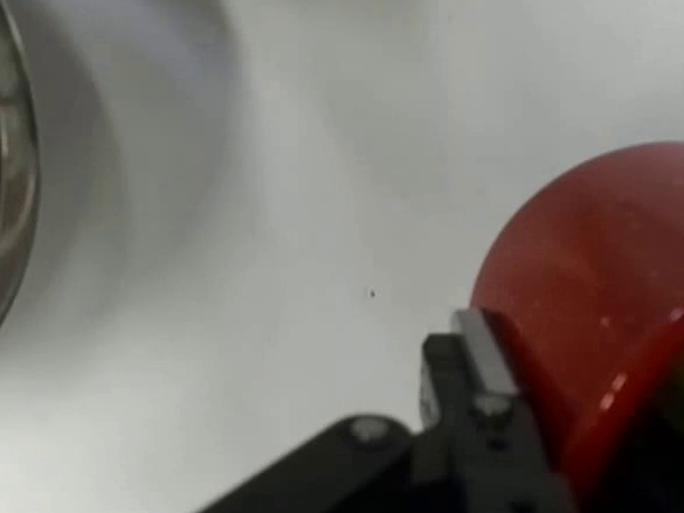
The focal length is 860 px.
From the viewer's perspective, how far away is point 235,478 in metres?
0.335

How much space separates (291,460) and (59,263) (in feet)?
0.660

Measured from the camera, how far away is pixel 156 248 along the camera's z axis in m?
0.294

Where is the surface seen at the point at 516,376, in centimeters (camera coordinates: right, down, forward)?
(2.9, 2.0, 14.1)

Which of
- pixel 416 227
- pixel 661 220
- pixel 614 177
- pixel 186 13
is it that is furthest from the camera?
pixel 416 227

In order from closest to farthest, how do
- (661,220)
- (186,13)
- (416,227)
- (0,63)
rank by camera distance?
(661,220) < (0,63) < (186,13) < (416,227)

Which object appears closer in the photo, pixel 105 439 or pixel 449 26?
pixel 449 26

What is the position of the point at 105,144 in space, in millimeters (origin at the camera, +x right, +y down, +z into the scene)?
(-77, -36, 279)

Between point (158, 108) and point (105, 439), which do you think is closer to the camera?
point (158, 108)

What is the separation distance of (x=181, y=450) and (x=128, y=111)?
0.434 ft

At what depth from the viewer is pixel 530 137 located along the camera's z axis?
293mm

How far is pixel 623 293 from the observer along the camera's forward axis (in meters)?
0.119

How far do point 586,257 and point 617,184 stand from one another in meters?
0.022

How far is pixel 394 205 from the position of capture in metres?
0.297

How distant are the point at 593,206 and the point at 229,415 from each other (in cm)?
20.9

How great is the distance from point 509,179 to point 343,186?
0.190 ft

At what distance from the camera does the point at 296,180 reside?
290 mm

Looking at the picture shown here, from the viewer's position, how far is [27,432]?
1.041ft

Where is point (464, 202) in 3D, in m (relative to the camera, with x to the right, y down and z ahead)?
(0.043, -0.019, 0.300)

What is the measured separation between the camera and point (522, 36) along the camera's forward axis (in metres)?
0.280

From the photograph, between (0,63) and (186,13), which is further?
(186,13)

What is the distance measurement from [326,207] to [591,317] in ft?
0.589

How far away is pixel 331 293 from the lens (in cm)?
30.8
